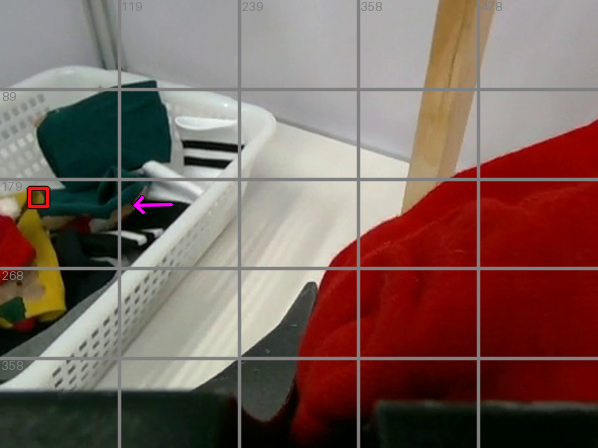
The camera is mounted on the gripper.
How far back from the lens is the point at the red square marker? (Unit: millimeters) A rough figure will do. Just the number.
476
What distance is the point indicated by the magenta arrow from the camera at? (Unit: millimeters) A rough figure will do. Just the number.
456
